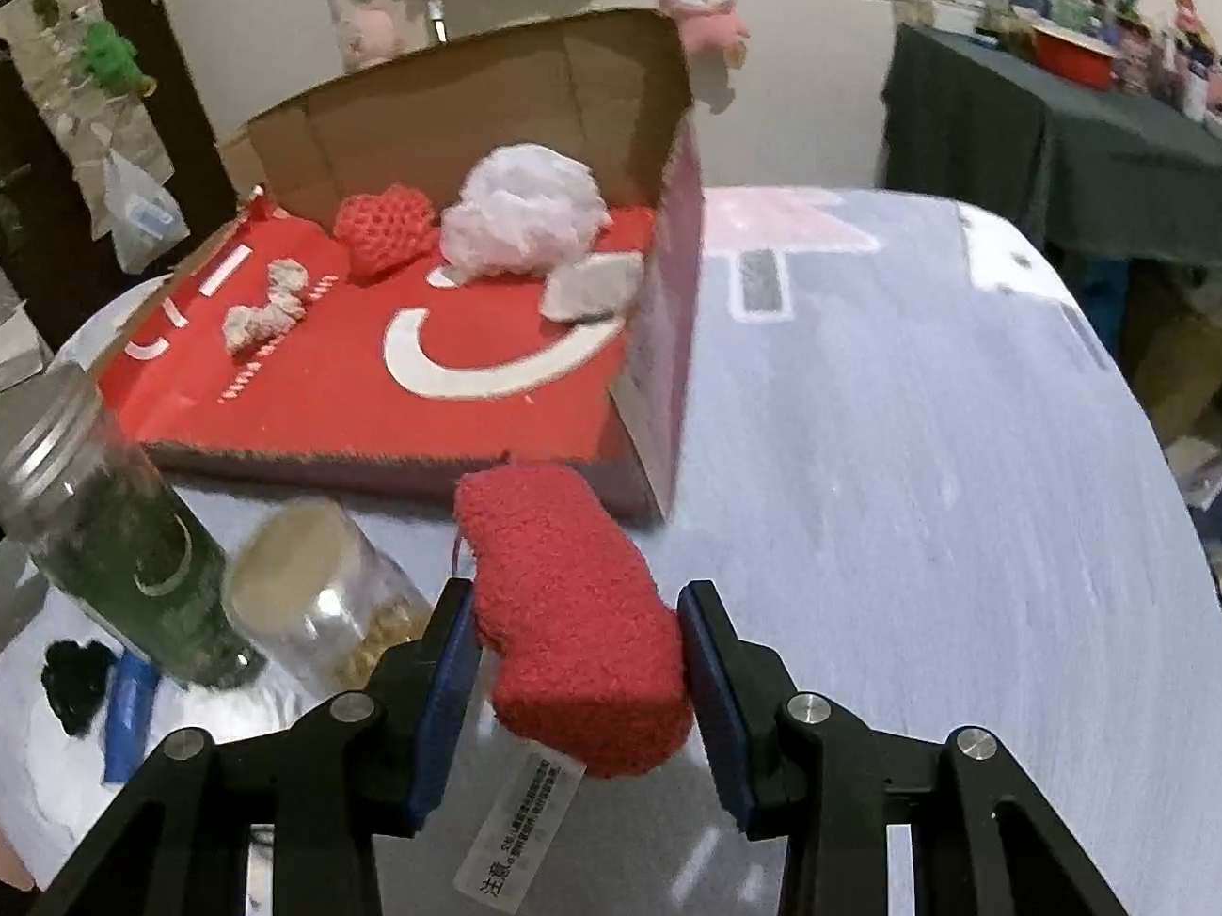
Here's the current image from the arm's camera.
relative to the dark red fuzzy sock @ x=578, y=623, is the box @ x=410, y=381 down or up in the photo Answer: Up
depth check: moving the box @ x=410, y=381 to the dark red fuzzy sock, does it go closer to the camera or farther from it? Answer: Closer
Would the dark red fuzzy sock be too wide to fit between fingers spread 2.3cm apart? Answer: Yes
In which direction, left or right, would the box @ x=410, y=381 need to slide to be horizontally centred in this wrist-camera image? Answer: Right
